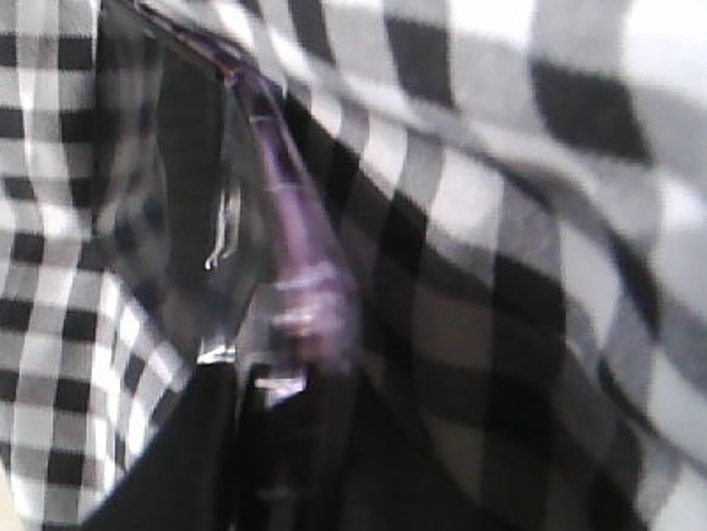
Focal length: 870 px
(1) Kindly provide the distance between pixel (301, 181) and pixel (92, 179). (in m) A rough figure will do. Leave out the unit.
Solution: 0.12
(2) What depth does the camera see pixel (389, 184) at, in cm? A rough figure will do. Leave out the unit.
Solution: 11
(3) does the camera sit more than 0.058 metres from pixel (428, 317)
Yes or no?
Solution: yes
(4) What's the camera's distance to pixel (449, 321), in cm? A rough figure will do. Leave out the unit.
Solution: 11
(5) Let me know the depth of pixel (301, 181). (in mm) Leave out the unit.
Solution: 122
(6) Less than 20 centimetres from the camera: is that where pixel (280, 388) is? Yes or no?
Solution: yes
